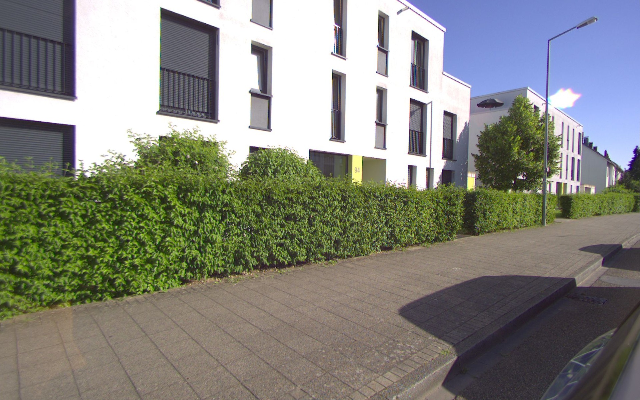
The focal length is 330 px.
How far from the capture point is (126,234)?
13.4ft

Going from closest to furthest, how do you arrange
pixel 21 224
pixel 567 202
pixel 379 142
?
pixel 21 224, pixel 379 142, pixel 567 202

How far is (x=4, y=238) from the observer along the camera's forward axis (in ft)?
11.0

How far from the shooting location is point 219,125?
8659mm

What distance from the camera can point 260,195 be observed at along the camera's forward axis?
209 inches

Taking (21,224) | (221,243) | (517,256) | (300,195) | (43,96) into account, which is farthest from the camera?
(517,256)

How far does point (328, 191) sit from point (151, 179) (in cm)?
306

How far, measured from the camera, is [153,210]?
4.25 metres

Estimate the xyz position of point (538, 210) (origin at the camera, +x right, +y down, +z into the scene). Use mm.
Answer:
(10069, 621, 14986)

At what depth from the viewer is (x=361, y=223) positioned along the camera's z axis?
6.92 metres

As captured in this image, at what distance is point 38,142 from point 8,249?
4068mm

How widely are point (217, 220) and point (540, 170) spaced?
16864mm

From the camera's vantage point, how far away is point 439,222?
9.16 meters

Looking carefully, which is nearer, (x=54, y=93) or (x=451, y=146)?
(x=54, y=93)

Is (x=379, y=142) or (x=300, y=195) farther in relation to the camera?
(x=379, y=142)

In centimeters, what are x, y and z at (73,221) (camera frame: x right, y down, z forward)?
(-274, 28, 375)

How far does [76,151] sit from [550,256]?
10.5m

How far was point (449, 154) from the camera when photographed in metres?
17.1

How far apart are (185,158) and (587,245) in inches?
422

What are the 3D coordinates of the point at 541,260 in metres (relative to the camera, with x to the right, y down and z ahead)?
(4.80, 1.32, 7.04)

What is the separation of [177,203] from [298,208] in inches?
80.7

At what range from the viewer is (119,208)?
157 inches

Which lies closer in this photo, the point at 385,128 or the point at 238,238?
the point at 238,238
